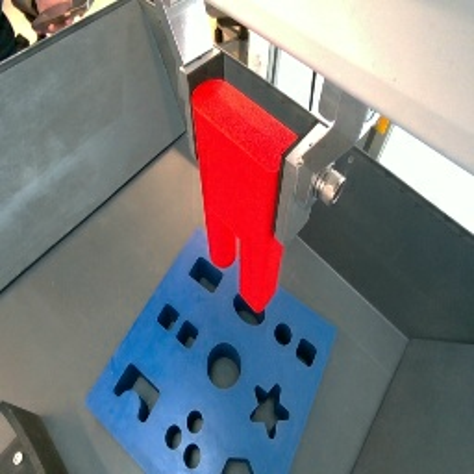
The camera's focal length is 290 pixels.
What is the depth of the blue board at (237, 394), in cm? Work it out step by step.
Physical span: about 22.7 cm
Edge pixels: (134, 326), (299, 435)
Span in pixels = sqrt((299 - 134)^2 + (435 - 326)^2) = 198 px
Distance = focal length * physical span / span in pixels = 290 * 22.7 / 198 = 33.2 cm
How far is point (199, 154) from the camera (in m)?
0.143
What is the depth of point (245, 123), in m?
0.120
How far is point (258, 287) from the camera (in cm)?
17.6
